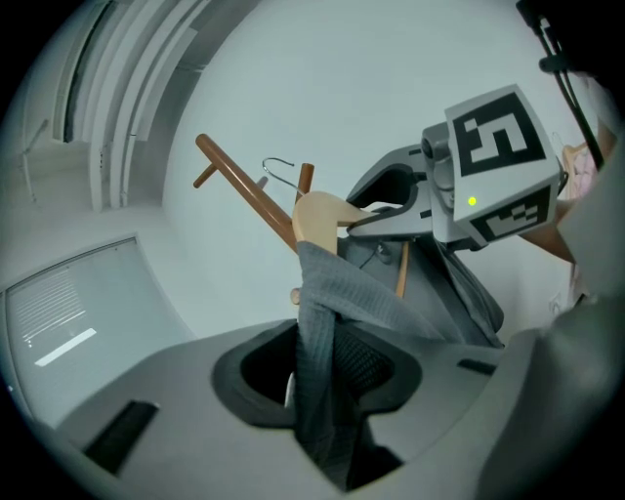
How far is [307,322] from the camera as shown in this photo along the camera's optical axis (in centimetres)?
9.3

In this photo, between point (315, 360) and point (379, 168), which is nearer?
point (315, 360)

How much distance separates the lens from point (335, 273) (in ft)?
0.349

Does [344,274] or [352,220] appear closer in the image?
[344,274]

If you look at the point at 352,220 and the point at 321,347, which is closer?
the point at 321,347

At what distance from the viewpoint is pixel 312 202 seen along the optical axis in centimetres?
14.1

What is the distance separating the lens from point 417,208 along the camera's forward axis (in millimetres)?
105

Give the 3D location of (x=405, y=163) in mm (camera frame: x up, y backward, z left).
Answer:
(82, -116, -87)

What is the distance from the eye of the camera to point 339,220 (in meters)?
0.148

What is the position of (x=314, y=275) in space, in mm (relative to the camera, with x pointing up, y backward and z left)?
(-19, -105, 0)

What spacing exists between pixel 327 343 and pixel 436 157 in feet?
0.516

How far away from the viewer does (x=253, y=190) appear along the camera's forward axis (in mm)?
197

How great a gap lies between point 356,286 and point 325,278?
0.024 m

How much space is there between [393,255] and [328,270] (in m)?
0.091

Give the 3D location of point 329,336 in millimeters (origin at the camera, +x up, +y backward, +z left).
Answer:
(-60, -92, -10)

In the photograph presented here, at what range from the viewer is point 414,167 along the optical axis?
0.109 metres

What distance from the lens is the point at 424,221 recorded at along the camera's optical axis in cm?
10.0

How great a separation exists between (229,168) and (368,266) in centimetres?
23.5

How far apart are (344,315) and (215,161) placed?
273 millimetres

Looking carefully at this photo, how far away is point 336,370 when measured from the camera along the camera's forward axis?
88 mm

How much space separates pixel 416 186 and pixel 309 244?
0.105 meters
